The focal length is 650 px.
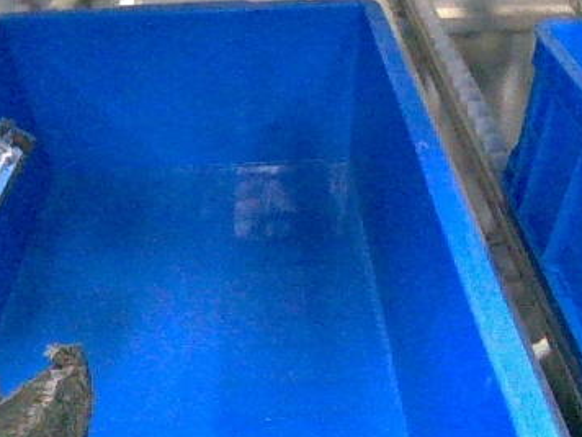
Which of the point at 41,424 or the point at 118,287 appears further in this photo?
the point at 118,287

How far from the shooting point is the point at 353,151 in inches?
26.11

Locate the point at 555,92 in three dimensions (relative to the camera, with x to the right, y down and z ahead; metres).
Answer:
(0.222, -0.105, 0.546)

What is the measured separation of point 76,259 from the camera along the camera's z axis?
0.605 m

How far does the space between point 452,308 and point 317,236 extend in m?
0.291

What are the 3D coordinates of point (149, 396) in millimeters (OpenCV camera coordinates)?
(-104, 132, 477)

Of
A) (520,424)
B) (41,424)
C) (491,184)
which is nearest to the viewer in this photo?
(41,424)

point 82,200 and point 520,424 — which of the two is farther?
point 82,200

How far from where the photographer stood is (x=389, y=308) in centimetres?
50.3

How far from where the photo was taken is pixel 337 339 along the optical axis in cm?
51.9

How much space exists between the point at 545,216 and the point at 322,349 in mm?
234

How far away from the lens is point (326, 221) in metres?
0.641

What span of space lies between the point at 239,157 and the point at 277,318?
0.212 metres

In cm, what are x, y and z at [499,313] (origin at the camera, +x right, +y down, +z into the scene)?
(10.0, 4.5, 30.8)

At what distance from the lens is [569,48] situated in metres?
0.598

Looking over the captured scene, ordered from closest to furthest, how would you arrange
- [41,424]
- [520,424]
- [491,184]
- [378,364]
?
[41,424] → [520,424] → [378,364] → [491,184]

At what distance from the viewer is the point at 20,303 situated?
55.9cm

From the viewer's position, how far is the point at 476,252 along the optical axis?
1.119ft

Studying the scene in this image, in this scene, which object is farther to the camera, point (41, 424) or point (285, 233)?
point (285, 233)

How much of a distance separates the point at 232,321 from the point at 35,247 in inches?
8.57

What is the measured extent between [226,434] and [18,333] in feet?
0.669

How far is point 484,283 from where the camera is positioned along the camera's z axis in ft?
1.059

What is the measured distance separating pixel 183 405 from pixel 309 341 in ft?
0.366
